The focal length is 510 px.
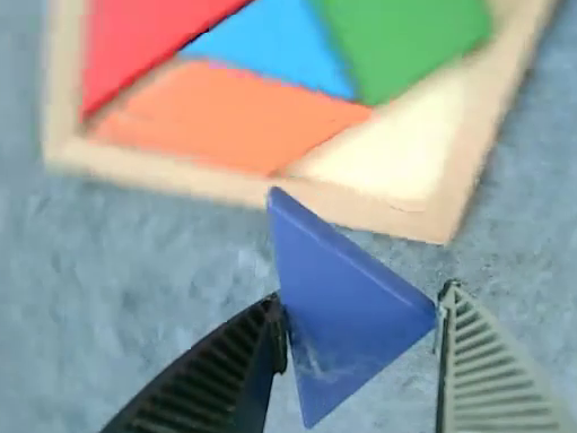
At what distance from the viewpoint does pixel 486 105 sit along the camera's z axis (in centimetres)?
13.1

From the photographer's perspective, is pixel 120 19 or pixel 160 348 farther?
pixel 160 348

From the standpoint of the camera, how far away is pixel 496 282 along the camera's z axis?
15.9 cm

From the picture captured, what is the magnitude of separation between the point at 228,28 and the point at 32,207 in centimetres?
8.4

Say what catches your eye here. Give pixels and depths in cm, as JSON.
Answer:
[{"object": "dark blue triangle", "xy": [334, 322], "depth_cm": 11.7}]

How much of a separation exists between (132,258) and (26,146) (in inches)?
1.75

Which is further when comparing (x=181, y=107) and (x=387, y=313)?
(x=181, y=107)

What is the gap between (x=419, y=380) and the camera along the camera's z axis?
0.580ft

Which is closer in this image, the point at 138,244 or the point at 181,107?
the point at 181,107

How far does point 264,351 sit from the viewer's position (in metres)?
0.109

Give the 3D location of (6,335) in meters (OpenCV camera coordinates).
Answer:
(-0.097, 0.041, 0.182)

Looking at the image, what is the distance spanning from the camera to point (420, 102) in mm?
138

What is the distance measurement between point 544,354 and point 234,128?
0.418ft

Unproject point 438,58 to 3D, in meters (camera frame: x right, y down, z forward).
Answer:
(0.037, -0.039, 0.126)

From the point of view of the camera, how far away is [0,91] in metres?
0.149

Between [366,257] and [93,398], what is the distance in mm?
132

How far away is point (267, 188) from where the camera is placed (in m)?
0.145

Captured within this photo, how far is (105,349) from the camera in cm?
18.2
